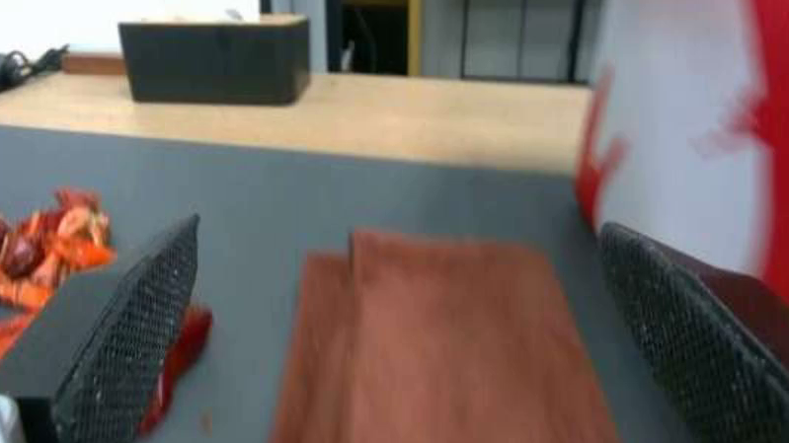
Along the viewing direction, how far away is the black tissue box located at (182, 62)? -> 60.4 centimeters
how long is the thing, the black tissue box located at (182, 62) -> 23.6 centimeters
